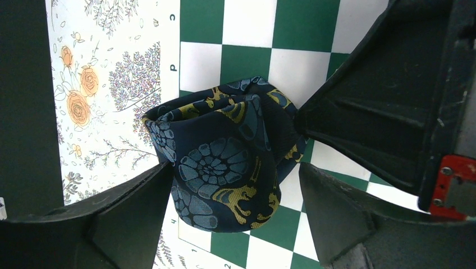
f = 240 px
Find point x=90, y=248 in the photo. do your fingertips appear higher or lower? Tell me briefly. The fingertips are higher in the photo.
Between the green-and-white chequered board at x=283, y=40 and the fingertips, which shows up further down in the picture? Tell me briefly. The fingertips are further down in the picture.
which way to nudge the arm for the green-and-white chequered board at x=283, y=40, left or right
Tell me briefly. I'd say right.
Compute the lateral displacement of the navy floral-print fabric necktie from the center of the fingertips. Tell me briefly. That's 0.2 in to the left.
